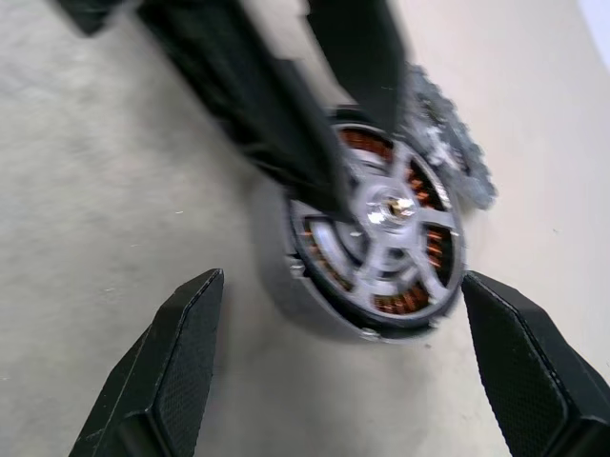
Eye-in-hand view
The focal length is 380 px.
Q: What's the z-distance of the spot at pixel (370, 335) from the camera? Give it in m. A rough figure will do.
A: 0.12 meters
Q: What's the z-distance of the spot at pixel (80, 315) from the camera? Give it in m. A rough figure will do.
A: 0.10 meters
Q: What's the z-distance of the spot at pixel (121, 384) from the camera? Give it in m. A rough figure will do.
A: 0.07 meters
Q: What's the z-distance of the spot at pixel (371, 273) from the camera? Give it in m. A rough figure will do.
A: 0.12 meters
